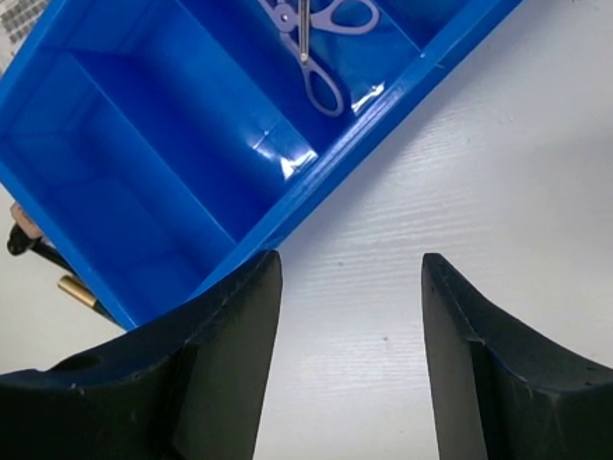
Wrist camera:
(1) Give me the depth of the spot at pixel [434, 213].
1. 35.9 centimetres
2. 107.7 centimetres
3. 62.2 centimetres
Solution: 1
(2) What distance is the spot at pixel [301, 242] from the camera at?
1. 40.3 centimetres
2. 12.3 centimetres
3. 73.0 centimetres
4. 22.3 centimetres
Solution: 1
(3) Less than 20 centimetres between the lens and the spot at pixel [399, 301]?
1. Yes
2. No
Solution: 2
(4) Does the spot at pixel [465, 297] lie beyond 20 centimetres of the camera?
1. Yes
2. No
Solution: 2
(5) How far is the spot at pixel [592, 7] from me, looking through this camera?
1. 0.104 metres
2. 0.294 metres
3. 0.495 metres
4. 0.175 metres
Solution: 2
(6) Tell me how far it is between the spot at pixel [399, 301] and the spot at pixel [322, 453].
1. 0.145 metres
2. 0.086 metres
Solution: 1
